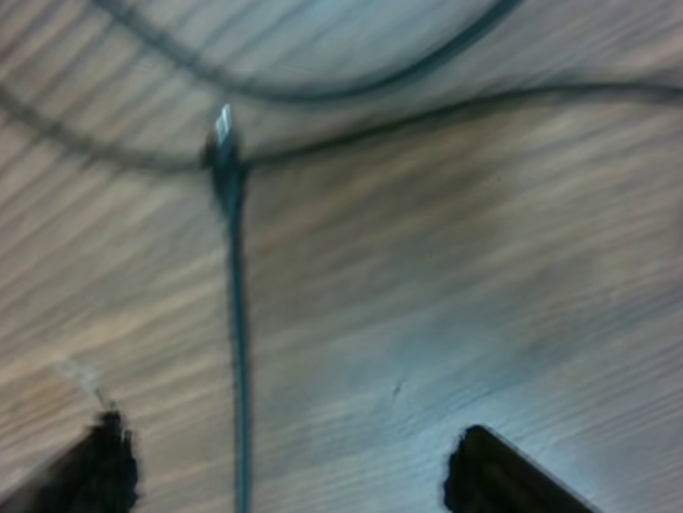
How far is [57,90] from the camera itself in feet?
0.54

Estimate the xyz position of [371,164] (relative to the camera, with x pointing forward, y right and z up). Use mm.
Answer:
(167, 9, 28)

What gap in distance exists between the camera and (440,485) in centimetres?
19.9

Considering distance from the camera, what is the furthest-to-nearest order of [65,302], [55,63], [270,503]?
[270,503] → [65,302] → [55,63]

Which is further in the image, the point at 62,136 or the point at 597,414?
the point at 597,414

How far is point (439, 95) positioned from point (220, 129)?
67 millimetres

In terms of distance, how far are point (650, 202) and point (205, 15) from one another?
0.474 feet

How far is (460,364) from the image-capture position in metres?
0.18

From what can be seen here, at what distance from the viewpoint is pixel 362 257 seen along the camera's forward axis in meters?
0.17

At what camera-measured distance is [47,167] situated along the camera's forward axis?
0.17 metres

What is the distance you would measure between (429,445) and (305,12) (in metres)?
0.15

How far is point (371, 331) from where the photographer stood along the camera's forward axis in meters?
0.18

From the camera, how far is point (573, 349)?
0.595 ft

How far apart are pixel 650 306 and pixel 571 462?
0.06 meters

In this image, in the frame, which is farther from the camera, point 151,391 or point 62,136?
point 151,391

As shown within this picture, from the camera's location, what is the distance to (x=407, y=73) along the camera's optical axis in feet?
0.52

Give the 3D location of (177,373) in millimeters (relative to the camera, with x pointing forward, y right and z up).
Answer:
(190, -59, -42)

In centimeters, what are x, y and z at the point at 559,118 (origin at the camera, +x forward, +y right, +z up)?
(16.1, 6.3, 4.0)

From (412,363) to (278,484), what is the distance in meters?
0.07

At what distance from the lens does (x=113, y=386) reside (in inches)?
7.60

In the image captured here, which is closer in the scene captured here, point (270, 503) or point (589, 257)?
point (589, 257)

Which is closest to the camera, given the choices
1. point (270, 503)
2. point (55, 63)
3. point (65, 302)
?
point (55, 63)

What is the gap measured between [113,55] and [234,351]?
10.4 centimetres
